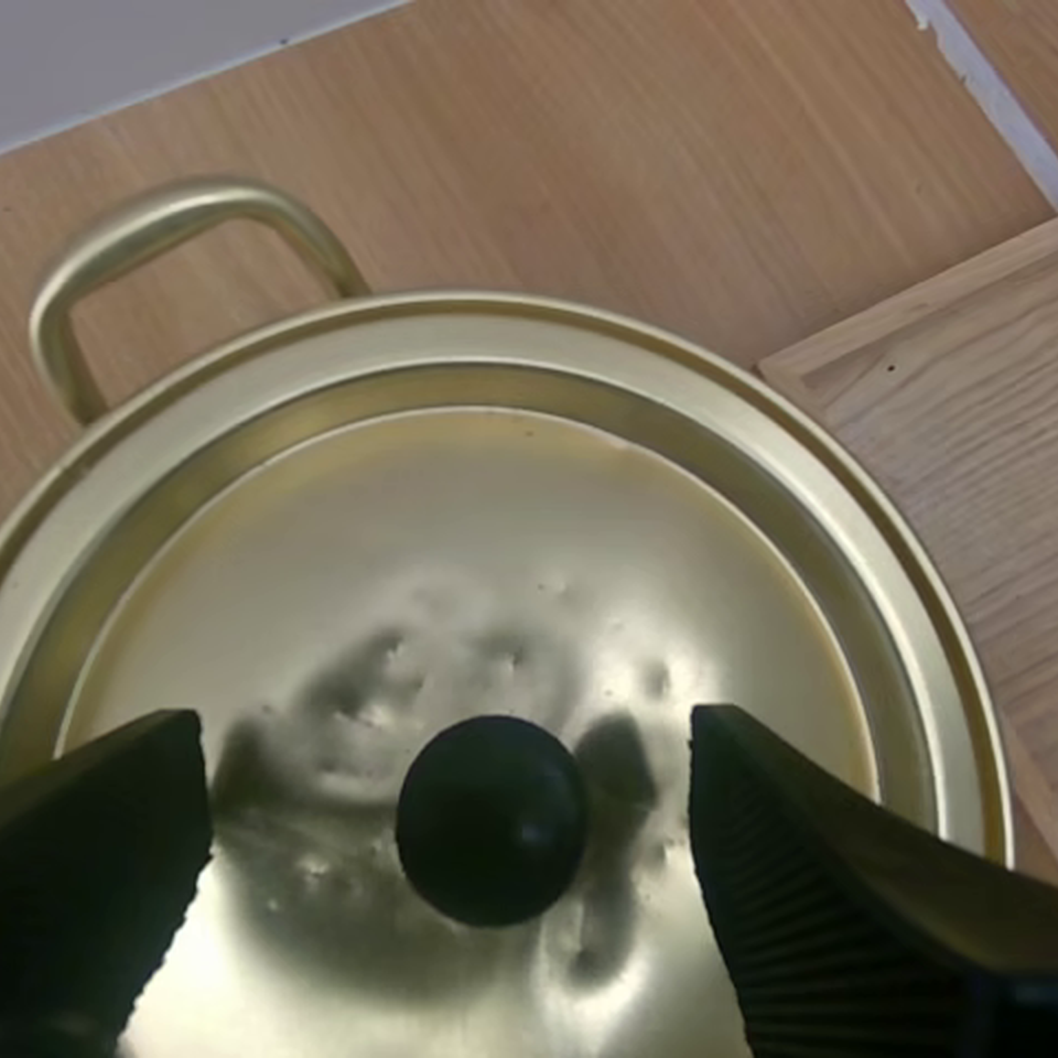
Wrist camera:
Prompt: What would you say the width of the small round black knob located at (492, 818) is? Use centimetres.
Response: 2.4 centimetres

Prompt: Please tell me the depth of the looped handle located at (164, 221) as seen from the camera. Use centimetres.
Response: 13.0 centimetres

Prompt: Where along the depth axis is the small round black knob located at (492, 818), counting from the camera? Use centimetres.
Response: 10.5 centimetres

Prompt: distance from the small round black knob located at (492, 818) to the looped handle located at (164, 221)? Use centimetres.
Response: 10.0 centimetres

